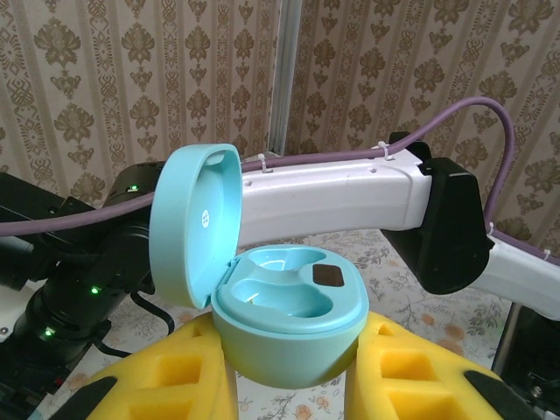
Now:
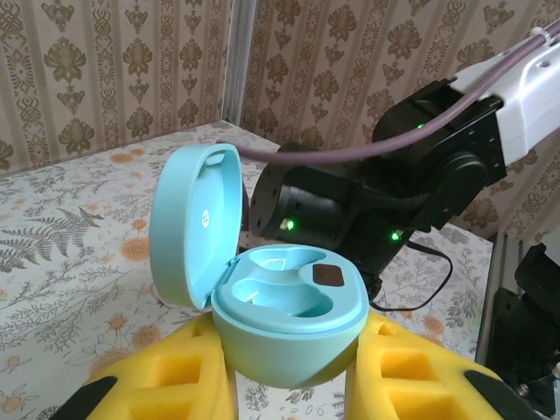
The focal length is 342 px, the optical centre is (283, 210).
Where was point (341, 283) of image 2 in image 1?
on the gripper
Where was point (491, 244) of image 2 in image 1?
hidden
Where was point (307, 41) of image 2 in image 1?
[342, 80]
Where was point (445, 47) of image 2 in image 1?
[467, 80]
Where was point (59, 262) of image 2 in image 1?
hidden
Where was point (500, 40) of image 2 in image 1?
[519, 72]
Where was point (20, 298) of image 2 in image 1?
hidden
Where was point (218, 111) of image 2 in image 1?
[264, 143]
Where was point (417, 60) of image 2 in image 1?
[442, 92]
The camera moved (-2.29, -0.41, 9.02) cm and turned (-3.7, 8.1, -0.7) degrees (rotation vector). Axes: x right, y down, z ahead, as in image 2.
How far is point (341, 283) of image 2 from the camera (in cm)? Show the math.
Same point in image 1: it moves with the camera, so can't triangulate
Estimated depth: about 9.0 cm
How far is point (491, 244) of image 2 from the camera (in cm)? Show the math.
Same point in image 1: hidden, so can't triangulate
Estimated depth: about 65.8 cm
